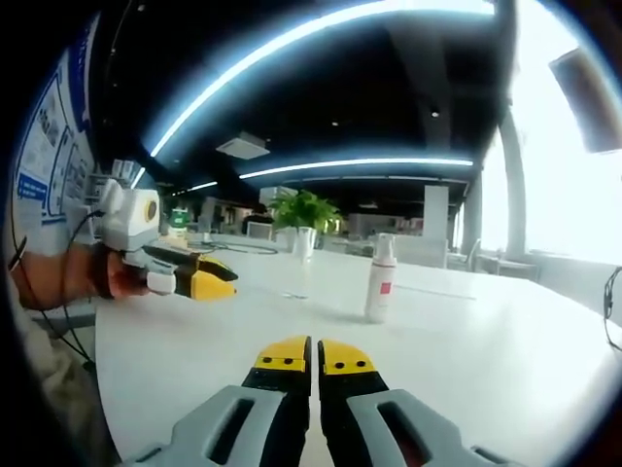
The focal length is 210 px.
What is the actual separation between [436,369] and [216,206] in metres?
5.178

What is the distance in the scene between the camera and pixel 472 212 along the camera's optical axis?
137.91 inches

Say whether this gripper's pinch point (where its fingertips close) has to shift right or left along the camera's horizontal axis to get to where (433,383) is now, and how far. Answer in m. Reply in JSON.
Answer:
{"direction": "right", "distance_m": 0.086}

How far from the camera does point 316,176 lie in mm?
4610

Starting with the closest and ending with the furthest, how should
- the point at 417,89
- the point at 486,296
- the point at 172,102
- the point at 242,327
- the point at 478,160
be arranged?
the point at 242,327, the point at 486,296, the point at 417,89, the point at 172,102, the point at 478,160

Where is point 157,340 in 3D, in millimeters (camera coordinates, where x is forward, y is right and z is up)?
(135, -154, -95)

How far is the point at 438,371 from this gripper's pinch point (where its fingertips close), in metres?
0.121

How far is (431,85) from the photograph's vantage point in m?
1.572

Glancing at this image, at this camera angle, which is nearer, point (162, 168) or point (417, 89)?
point (417, 89)

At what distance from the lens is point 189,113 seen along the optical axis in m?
2.127

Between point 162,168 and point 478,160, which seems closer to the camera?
point 478,160

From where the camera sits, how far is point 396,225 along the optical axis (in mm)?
4657

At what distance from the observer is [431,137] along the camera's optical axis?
2.594 metres

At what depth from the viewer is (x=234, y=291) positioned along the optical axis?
0.204 meters

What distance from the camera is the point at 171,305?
0.715 feet

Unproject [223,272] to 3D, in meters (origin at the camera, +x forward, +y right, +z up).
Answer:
(0.234, -0.118, -0.040)

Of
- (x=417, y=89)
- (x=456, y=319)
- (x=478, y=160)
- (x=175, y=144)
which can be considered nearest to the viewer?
(x=456, y=319)

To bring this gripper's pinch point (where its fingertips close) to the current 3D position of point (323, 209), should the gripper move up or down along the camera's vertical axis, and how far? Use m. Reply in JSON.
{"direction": "up", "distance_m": 0.198}

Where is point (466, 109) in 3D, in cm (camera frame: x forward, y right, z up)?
(174.2, 191.5, 170.0)

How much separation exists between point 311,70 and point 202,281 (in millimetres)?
2493

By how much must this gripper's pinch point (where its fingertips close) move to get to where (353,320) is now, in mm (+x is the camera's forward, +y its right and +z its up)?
(144, 37, -56)

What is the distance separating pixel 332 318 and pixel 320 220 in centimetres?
69.1

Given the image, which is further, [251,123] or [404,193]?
[404,193]

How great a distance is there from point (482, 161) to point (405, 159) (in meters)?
1.571

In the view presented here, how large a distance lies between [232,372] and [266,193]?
4.917m

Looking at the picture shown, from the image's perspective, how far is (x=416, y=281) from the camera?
0.575 meters

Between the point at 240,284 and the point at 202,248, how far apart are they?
49.6 centimetres
